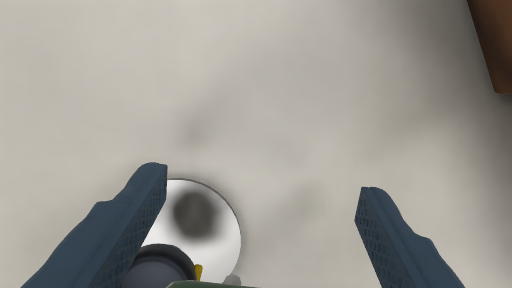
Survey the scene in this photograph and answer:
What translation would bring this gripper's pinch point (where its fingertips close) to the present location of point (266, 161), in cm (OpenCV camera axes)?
(0.3, -1.1, 4.2)

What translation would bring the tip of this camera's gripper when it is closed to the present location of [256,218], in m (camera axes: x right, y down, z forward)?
(-0.003, 0.020, 0.047)

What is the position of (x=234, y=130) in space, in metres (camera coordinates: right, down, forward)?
(-0.011, -0.007, 0.207)

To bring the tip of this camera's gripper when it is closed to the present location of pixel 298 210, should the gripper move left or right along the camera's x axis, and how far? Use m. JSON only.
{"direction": "right", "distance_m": 0.020}

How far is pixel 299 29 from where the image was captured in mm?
199

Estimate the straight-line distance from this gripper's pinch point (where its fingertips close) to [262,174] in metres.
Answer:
0.04

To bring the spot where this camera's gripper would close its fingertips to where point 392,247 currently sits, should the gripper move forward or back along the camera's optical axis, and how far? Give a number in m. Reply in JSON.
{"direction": "back", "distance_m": 0.044}

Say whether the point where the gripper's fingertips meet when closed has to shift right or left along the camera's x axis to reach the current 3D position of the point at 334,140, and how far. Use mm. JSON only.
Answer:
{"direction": "right", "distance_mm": 39}

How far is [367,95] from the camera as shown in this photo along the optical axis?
0.670 ft

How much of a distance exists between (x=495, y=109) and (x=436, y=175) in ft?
0.15

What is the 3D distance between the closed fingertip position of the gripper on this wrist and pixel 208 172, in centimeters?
5.2

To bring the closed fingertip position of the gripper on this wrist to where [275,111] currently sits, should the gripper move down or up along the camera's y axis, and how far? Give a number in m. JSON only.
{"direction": "up", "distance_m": 0.038}

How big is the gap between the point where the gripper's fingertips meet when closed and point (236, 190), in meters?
0.05

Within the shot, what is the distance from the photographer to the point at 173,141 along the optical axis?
0.21 meters

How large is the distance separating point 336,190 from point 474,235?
0.08 meters

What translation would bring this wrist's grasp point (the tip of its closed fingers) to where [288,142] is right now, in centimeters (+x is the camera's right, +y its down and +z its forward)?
(1.4, -2.2, 4.1)

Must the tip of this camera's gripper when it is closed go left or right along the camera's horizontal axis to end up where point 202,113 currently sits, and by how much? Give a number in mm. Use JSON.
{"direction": "left", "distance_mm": 31}

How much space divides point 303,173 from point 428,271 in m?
0.10

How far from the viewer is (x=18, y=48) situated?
19.9 cm

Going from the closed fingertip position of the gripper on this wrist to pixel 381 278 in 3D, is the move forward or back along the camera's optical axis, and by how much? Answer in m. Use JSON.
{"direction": "back", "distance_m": 0.037}
